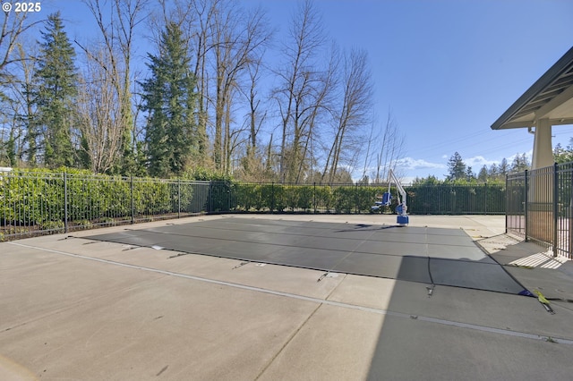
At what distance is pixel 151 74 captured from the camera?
20891mm

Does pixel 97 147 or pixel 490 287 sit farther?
pixel 97 147

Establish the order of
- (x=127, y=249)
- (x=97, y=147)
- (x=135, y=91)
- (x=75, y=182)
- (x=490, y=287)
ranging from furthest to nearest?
1. (x=135, y=91)
2. (x=97, y=147)
3. (x=75, y=182)
4. (x=127, y=249)
5. (x=490, y=287)

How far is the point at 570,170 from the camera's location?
18.3ft

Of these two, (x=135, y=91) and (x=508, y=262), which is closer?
(x=508, y=262)

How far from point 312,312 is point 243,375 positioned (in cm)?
130

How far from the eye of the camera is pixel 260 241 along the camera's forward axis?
7.90 meters

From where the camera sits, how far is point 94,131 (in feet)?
47.5

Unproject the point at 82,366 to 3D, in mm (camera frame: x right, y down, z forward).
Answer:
(-1619, 1398, 2361)

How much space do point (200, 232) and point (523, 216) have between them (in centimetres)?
938

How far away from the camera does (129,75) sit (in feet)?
64.2

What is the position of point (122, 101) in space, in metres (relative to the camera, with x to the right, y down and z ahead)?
(-9.23, -5.00, 16.69)

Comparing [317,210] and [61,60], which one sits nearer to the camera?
[317,210]

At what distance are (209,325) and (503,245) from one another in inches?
304

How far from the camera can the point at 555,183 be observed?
616cm

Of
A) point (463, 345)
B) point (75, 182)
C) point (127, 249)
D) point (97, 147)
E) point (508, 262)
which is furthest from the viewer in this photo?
point (97, 147)

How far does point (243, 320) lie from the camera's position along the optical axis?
3.16 metres

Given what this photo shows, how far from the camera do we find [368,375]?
2230 mm

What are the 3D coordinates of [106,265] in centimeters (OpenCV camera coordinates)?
(-327, 136, 541)

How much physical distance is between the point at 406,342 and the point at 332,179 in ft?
82.4

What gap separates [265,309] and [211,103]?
23.5 m

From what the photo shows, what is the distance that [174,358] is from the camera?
2461mm

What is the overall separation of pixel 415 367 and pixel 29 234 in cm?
997
